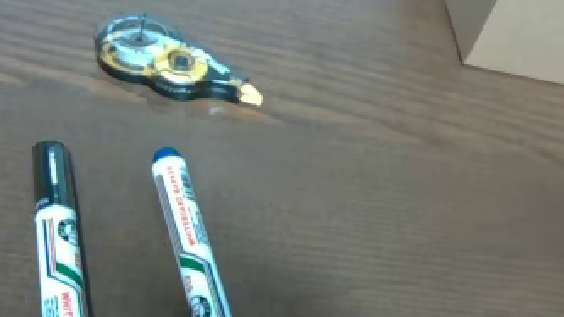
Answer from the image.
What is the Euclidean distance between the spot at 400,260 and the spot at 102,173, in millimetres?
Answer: The distance is about 148 millimetres.
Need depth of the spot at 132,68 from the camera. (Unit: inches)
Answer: It's 12.3 inches away.
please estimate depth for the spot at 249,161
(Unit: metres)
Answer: I'd say 0.292 metres.
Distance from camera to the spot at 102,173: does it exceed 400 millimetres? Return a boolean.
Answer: false
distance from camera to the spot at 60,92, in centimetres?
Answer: The spot at 60,92 sits about 30.3 centimetres away.
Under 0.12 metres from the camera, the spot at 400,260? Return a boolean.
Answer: false
